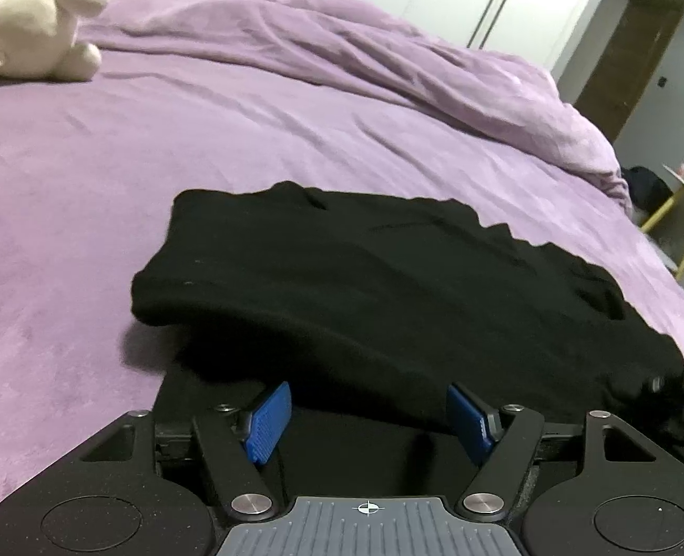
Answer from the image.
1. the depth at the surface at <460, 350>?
0.202 m
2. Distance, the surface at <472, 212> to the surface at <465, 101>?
0.480 m
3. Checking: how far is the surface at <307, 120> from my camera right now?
0.477 m
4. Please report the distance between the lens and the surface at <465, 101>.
0.727 m
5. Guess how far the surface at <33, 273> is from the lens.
0.174 m
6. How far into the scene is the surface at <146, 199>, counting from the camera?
0.259 m
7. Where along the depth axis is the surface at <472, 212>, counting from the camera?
0.374 m
